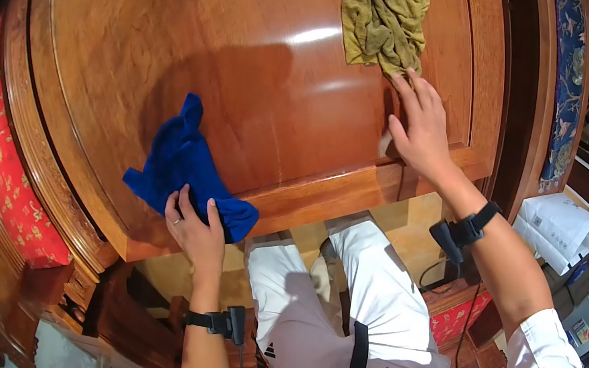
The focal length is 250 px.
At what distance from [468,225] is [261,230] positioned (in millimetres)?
391

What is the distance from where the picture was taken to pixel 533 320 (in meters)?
0.15

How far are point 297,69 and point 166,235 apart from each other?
0.43 m

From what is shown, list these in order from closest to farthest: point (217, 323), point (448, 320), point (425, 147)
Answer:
point (425, 147), point (217, 323), point (448, 320)

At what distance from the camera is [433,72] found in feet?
1.13

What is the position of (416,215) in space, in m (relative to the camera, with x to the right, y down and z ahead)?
(0.651, 0.165, 1.201)

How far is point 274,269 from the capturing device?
0.62 metres

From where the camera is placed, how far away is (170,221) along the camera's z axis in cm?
38.9

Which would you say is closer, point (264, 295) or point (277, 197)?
point (277, 197)

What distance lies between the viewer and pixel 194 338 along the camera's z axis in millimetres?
304

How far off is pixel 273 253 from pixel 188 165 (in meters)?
0.38

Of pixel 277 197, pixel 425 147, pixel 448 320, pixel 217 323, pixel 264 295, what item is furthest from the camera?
pixel 448 320

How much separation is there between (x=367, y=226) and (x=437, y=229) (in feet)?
1.00

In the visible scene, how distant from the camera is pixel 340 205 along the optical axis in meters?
0.48

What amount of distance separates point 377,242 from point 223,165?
1.332ft

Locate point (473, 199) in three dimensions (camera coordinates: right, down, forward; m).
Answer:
(0.238, 0.019, 0.267)

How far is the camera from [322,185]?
0.45 meters

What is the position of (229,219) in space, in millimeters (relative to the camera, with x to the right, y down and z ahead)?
(-126, 66, 459)

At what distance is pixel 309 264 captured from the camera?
4.163 ft

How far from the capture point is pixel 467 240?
260mm

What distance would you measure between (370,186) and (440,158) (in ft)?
0.58

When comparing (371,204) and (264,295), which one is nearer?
(371,204)
